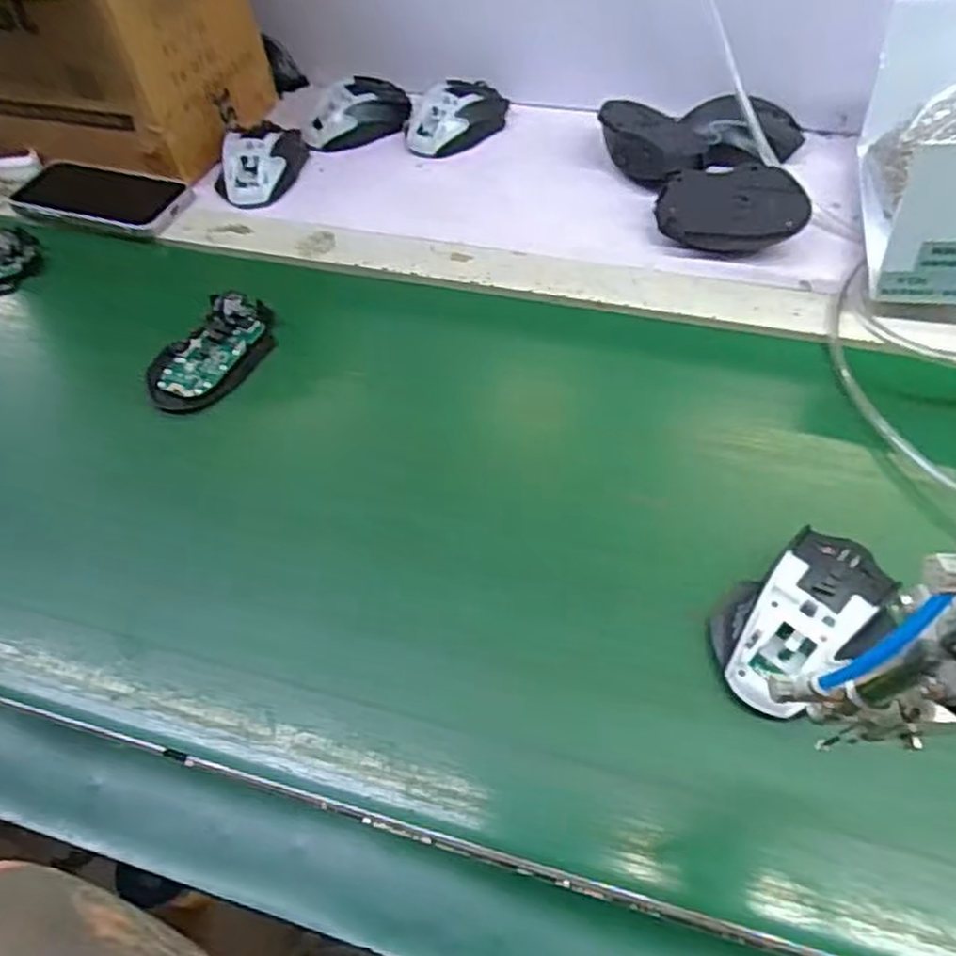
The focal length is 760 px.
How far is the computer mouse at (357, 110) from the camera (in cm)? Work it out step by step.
Edges: (304, 133), (410, 98)
True span across the line of sight ≈ 11.4 cm
Span in the image = √((410 - 304)² + (133 - 98)²) = 112 px
Depth = focal length × true span / span in the image = 760 × 11.4 / 112 = 77.4 cm
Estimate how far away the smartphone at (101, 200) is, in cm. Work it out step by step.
Edges: (20, 186), (178, 213)
True span across the line of sight ≈ 15.1 cm
Span in the image = √((178 - 20)² + (213 - 186)²) = 160 px
Depth = focal length × true span / span in the image = 760 × 15.1 / 160 = 71.7 cm
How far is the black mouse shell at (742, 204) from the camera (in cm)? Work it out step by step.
Edges: (656, 221), (811, 202)
True span across the line of sight ≈ 12.8 cm
Span in the image = √((811 - 656)² + (221 - 202)²) = 156 px
Depth = focal length × true span / span in the image = 760 × 12.8 / 156 = 62.4 cm
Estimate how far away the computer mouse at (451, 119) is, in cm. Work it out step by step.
Edges: (405, 144), (508, 100)
True span across the line of sight ≈ 11.1 cm
Span in the image = √((508 - 405)² + (144 - 100)²) = 112 px
Depth = focal length × true span / span in the image = 760 × 11.1 / 112 = 75.3 cm
